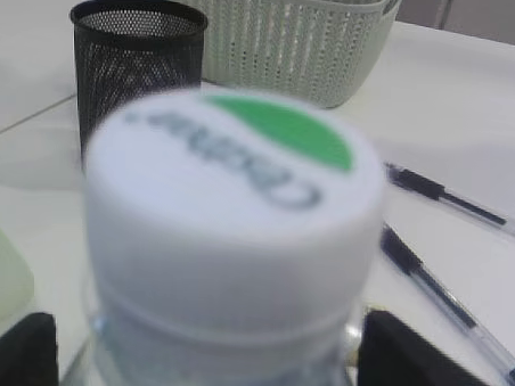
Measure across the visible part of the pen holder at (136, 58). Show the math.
Actual span ~ 7.6 cm
Edges: (77, 79), (201, 69)
Span in pixels = sqrt((201 - 77)**2 + (79 - 69)**2) = 124 px
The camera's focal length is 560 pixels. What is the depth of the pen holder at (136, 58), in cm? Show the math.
Depth = focal length * actual span / span in pixels = 560 * 7.6 / 124 = 34.3 cm
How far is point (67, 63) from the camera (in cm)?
54.8
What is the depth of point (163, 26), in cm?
37.6
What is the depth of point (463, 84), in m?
0.576
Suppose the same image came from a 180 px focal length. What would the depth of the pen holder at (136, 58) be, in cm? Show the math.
Depth = focal length * actual span / span in pixels = 180 * 7.6 / 124 = 11.0 cm
